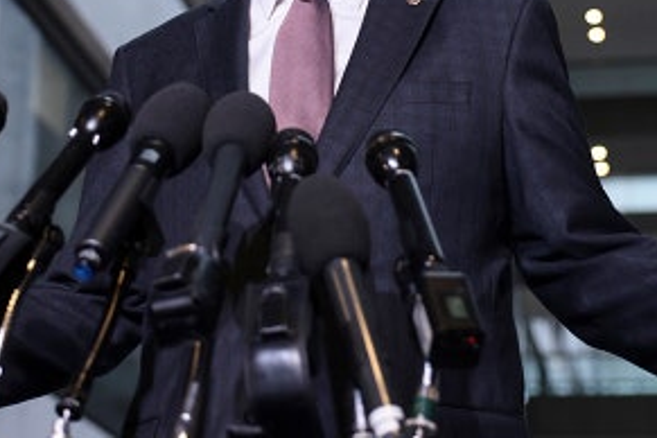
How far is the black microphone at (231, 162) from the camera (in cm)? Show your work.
Edge pixels: (252, 93), (169, 343)
Physical size across the line of sight ≈ 26.5 cm
Size in pixels = √((252 − 169)² + (343 − 93)²) = 263 px
Focal length ≈ 1990 px
Depth = focal length × physical size / size in pixels = 1990 × 26.5 / 263 = 200.5 cm
